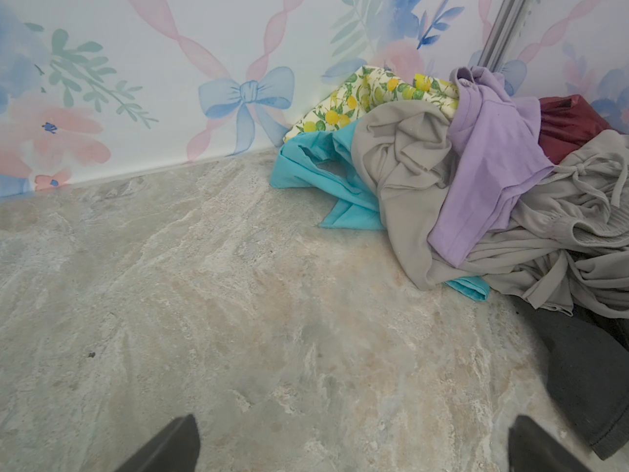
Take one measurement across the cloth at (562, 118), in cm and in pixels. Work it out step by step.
Actual size ≈ 7.9 cm
Edge pixels: (549, 97), (581, 146)
Size in pixels = √((581 − 549)² + (146 − 97)²) = 59 px
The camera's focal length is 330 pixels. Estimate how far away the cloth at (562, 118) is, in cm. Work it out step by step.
Distance = focal length × actual size / size in pixels = 330 × 7.9 / 59 = 44.2 cm
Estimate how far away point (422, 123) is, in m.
0.447
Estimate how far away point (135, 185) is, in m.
0.425
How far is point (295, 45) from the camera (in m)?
0.473
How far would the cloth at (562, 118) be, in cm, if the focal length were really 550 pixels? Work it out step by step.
Distance = focal length × actual size / size in pixels = 550 × 7.9 / 59 = 73.6 cm
